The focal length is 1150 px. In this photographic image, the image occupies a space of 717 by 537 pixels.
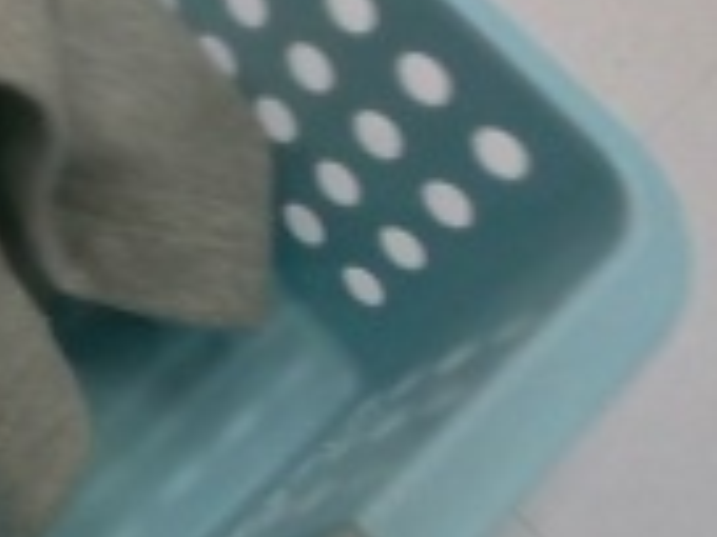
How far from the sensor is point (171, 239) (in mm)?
175

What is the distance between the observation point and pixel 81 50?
167mm

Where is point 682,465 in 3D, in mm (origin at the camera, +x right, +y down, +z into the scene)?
(59, 37, 237)

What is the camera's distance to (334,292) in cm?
20.7

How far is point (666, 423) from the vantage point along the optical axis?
0.787 ft

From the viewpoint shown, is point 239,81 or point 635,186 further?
point 239,81

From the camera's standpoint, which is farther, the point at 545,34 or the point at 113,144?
the point at 545,34

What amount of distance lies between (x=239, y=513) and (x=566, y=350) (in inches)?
3.09

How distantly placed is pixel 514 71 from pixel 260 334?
77 millimetres

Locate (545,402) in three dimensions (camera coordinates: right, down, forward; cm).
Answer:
(2.0, 1.5, 13.5)

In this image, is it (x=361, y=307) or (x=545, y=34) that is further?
(x=545, y=34)

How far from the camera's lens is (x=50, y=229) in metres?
0.172

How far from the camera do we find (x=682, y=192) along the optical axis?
264 mm

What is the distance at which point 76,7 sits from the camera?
166mm

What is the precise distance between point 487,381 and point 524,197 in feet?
0.126

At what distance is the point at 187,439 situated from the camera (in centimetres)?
19.9

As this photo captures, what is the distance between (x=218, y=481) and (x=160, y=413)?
0.015 m
